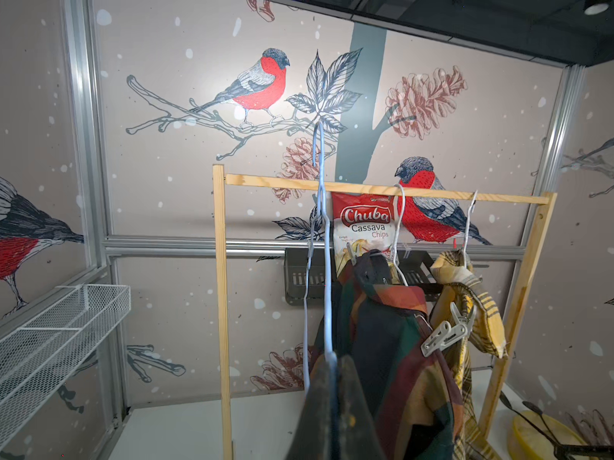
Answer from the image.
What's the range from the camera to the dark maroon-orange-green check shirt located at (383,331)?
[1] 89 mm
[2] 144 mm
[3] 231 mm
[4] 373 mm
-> 4
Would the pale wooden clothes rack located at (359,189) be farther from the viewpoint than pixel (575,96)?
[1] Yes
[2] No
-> 2
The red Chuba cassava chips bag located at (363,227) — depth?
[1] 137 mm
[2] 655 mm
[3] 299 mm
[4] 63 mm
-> 2
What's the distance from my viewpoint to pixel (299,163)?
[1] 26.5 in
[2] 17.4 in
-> 1
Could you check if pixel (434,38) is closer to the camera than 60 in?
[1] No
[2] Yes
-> 2
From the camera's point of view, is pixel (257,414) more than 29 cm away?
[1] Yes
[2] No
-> 1
